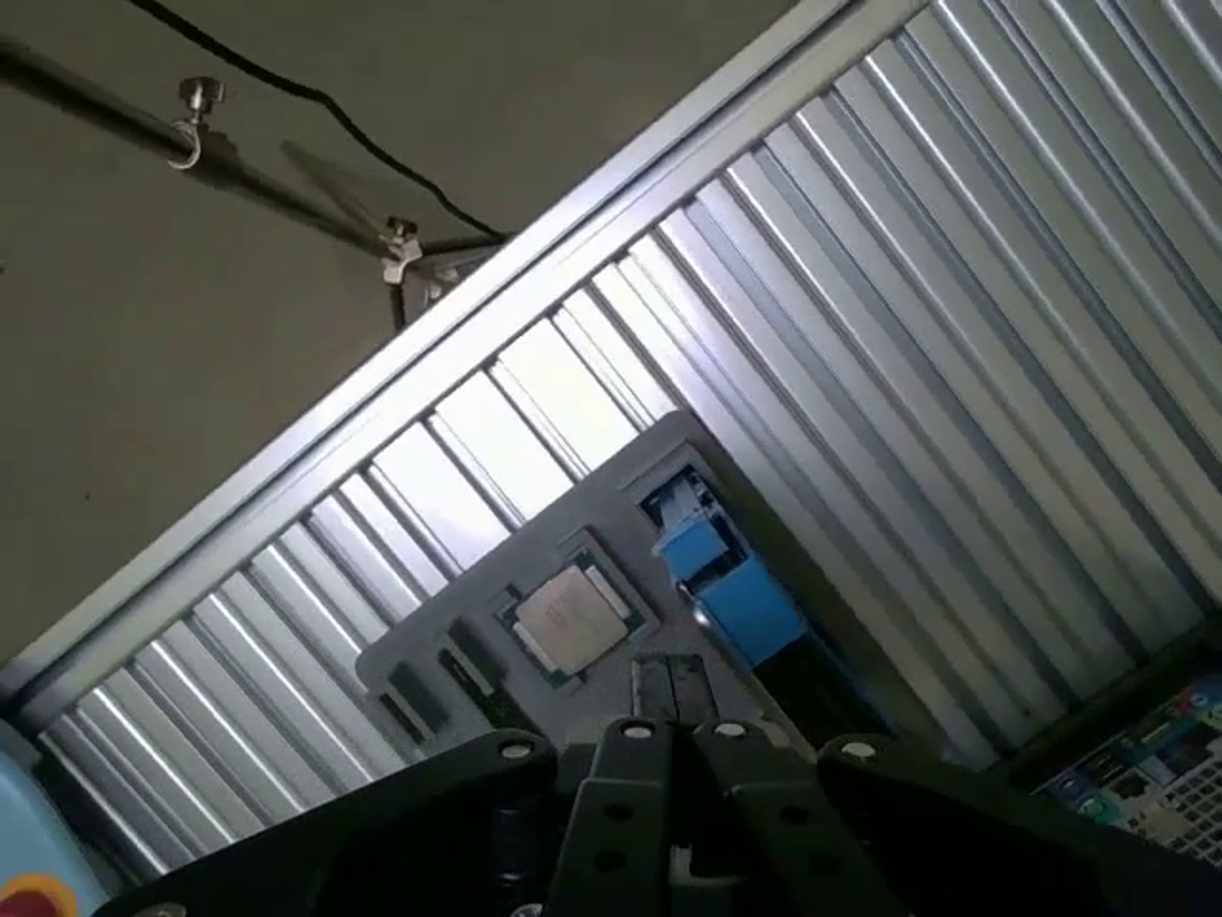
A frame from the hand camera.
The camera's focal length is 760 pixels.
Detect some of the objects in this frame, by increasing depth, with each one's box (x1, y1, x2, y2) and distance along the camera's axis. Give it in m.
- blue plastic part: [655, 516, 727, 581]; 0.204 m
- blue plastic part: [697, 558, 808, 669]; 0.207 m
- black metal rod: [0, 36, 390, 258]; 0.313 m
- blue plastic part: [0, 753, 107, 917]; 0.346 m
- metal clamp: [168, 76, 227, 172]; 0.426 m
- metal clamp: [382, 218, 424, 287]; 0.836 m

